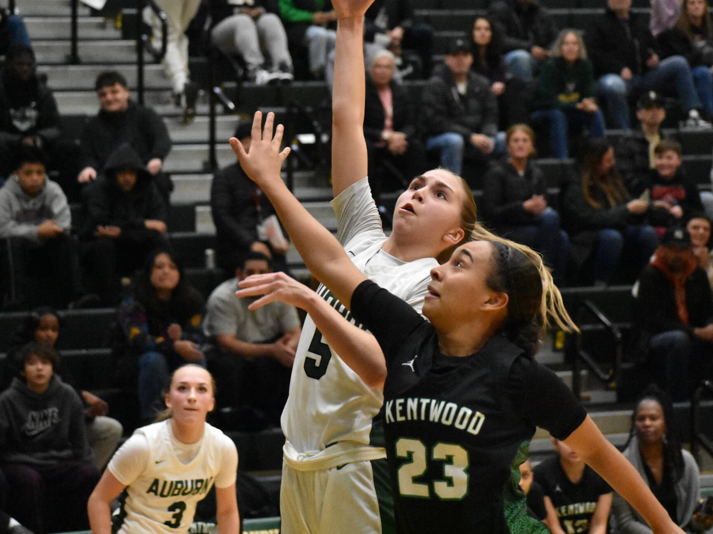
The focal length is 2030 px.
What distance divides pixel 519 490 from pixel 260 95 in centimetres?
1312

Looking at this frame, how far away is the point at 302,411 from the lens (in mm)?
5490

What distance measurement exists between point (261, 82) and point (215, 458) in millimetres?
8664

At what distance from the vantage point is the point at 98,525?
28.1 feet

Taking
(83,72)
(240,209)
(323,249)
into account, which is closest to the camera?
(323,249)

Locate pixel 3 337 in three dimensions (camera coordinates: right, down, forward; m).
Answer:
(-2.38, 0.48, 13.70)

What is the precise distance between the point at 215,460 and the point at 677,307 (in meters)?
6.23

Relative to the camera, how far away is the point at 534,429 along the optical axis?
4664 millimetres

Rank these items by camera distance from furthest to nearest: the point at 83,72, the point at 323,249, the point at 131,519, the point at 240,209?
the point at 83,72
the point at 240,209
the point at 131,519
the point at 323,249

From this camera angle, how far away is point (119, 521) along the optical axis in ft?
30.4

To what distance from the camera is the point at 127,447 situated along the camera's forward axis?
29.4ft

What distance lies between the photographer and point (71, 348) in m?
13.9

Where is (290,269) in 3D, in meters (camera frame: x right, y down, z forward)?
(-0.50, 0.02, 15.54)

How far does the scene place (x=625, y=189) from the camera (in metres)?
16.3

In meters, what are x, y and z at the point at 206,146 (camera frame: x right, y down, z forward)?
(-1.28, -1.03, 17.31)

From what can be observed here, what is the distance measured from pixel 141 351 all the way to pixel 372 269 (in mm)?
7411

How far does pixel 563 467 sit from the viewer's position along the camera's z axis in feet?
39.0

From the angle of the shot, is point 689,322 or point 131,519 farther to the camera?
point 689,322

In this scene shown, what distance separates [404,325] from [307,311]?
0.31 meters

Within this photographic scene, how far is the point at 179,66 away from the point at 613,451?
13437 mm

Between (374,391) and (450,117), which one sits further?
(450,117)

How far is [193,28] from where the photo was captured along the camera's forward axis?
1849 centimetres

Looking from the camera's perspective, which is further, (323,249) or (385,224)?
(385,224)
